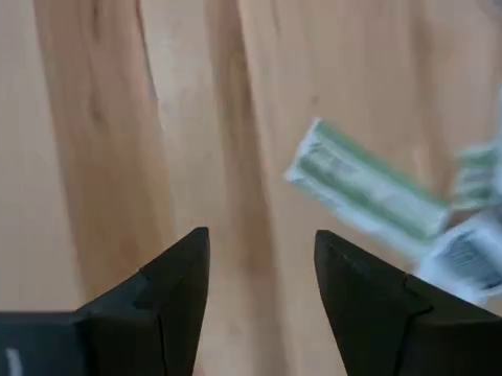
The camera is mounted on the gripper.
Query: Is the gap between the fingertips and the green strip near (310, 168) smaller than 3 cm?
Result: No
